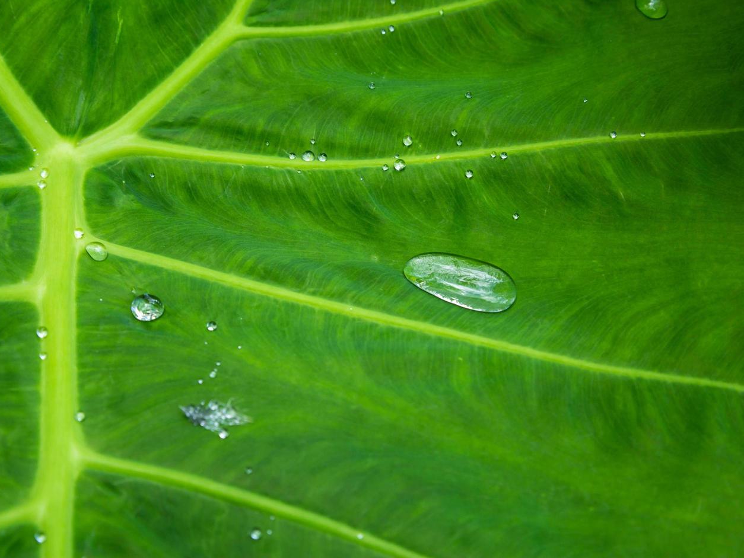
- Longest side of the tiny water bead at column 462, row 281 — how long? Measure in cm. Number only.
= 2.2
- Teleop here, how wide is the tiny water bead at column 462, row 281 so I can set the jaws? Measure in cm. Number only.
= 0.9
- How far off is the tiny water bead at column 462, row 281 from whoever took this picture? Measure in cm. Number only.
= 22.0
